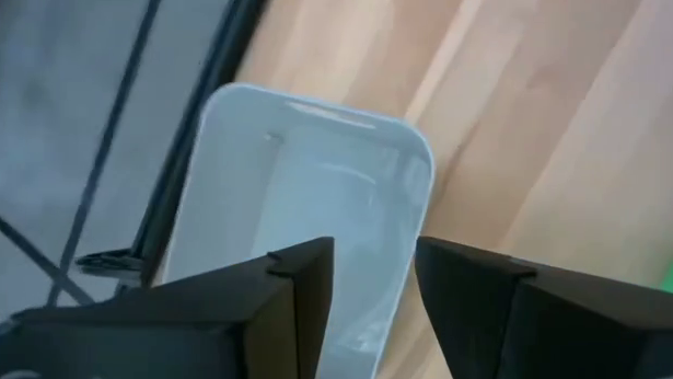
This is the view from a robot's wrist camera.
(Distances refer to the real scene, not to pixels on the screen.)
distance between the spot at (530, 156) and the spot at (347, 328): 7 in
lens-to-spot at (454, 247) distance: 4 in
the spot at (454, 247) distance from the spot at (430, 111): 6 in
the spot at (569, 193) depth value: 8 in
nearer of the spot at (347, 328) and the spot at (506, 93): the spot at (506, 93)
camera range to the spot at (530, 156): 8 in
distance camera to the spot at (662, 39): 8 in
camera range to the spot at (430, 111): 9 in
